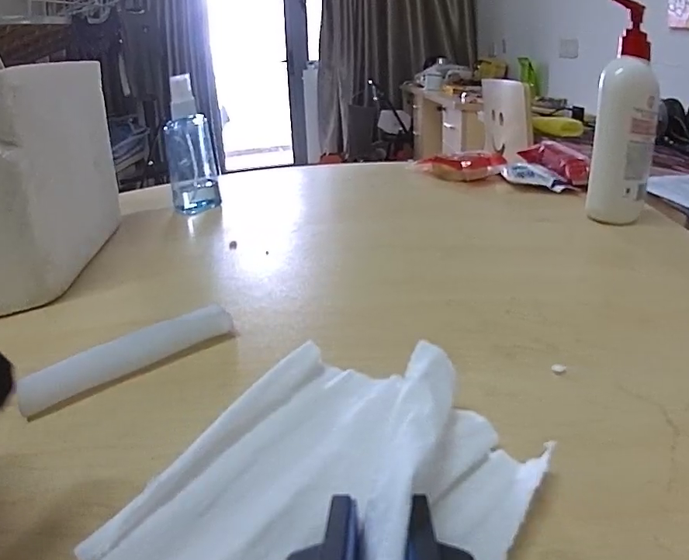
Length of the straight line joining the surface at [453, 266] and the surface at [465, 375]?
~107 millimeters

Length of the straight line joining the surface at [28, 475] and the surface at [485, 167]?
~437 millimeters

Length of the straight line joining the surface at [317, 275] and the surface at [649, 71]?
~310 millimeters

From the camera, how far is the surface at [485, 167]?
~445 millimeters

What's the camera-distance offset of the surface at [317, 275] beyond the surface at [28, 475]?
~131 millimeters

